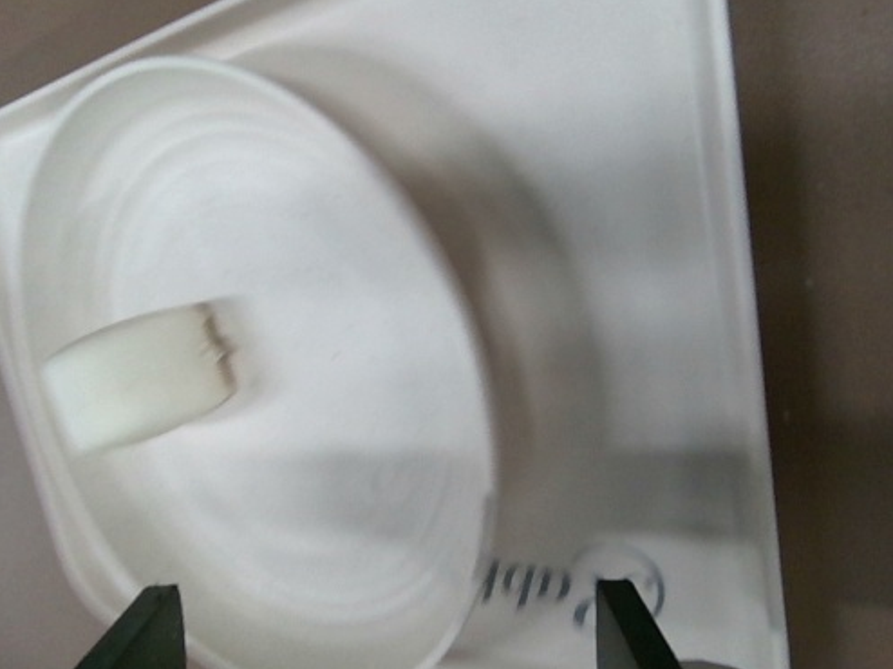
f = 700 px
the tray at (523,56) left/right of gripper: right
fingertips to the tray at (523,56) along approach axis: 1.0 cm
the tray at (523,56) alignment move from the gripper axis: right 3.1 cm / up 12.4 cm
